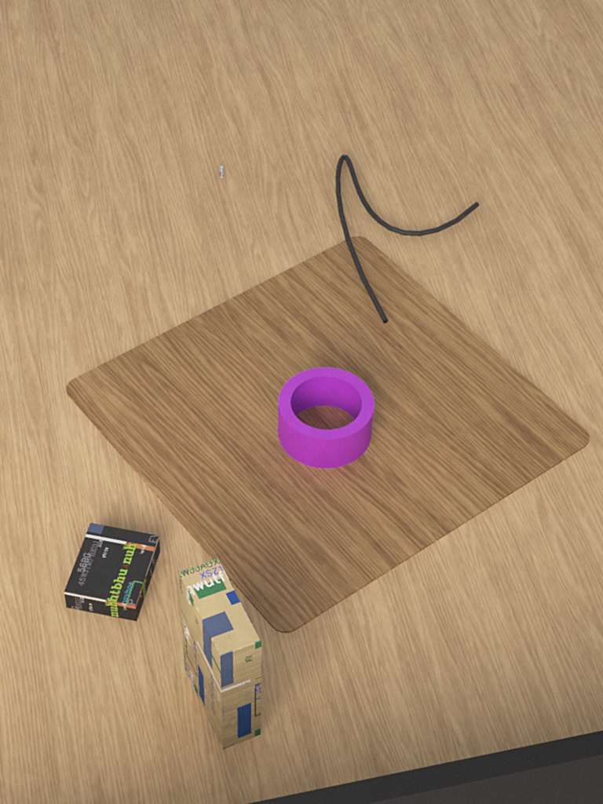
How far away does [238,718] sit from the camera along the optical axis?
1401mm

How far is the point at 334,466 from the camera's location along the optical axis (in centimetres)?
165.0

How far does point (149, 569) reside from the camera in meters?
1.538

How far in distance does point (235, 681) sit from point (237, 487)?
319mm

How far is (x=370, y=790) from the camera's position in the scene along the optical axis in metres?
1.179

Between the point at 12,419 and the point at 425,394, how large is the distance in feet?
1.489

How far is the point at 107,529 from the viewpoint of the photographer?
155.8cm

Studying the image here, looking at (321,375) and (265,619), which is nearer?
(265,619)

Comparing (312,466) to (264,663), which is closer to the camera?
(264,663)

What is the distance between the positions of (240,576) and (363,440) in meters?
0.206

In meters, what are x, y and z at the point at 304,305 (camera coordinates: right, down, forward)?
(0.003, -0.113, 1.812)

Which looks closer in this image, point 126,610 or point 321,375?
point 126,610

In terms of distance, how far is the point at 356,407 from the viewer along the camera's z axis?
168.1cm

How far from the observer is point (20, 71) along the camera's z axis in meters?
2.100

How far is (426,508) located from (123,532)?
12.41 inches

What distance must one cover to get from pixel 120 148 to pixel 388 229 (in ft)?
1.216

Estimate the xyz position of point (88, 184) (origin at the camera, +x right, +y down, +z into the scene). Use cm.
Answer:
(-26.7, -27.3, 195.0)

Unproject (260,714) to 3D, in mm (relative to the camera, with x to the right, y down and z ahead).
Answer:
(-37, 285, 1414)

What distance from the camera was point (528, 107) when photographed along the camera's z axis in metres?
2.072

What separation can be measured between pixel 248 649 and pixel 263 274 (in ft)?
2.095

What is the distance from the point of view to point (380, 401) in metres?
1.715
